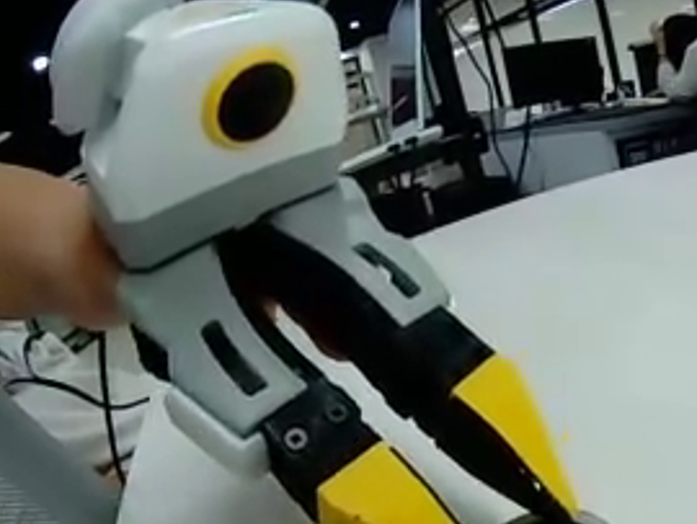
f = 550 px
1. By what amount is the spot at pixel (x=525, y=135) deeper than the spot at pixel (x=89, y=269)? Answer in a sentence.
That's about 79.2 inches.
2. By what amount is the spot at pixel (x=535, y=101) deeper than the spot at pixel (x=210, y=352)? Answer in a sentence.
That's about 89.4 inches.
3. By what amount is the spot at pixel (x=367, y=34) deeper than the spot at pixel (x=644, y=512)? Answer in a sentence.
That's about 200.9 inches.
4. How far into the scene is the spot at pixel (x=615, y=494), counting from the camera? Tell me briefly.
5.7 inches.
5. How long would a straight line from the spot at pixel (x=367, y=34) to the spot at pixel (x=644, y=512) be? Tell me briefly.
Best guess: 221.4 inches.
